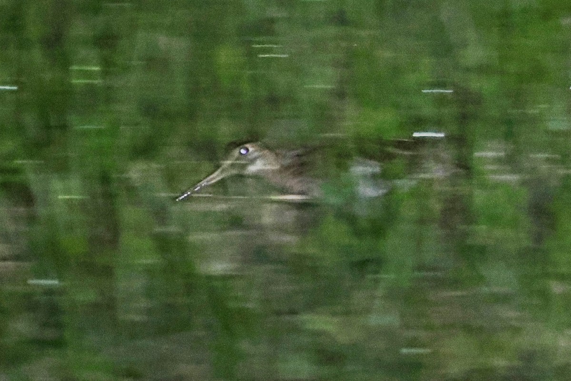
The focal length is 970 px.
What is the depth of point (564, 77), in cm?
110.6
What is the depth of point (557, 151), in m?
1.11
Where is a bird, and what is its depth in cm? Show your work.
Pixel: (303, 168)
Edges: (175, 198), (417, 152)
Apparent size = √((417 − 175)² + (198 − 152)²) = 246 px
Actual size ≈ 28.0 cm
Depth = focal length × actual size ÷ apparent size = 970 × 28.0 ÷ 246 = 110.4 cm
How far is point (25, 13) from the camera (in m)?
1.10
